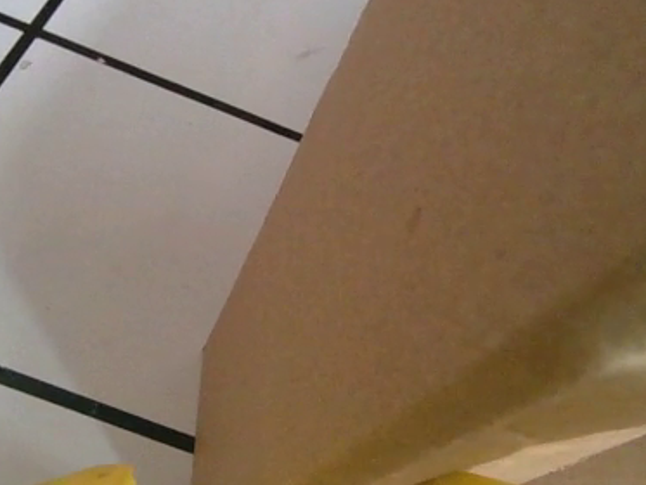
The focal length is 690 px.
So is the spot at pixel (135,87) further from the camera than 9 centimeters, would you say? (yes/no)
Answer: yes
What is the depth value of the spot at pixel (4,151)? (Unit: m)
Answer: 0.175
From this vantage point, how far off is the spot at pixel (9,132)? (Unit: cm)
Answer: 17.9
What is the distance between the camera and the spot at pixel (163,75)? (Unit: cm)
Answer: 20.6
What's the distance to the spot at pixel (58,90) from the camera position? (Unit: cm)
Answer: 19.1
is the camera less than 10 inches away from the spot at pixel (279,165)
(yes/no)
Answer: yes
